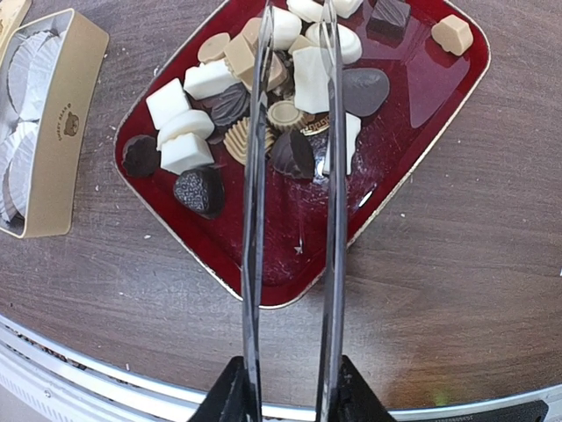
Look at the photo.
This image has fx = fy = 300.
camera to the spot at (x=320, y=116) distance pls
180 mm
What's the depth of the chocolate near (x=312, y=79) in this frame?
159 mm
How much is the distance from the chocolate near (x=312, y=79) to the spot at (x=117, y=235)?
179 mm
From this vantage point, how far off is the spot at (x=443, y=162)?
172 mm
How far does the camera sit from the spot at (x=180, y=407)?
199 mm
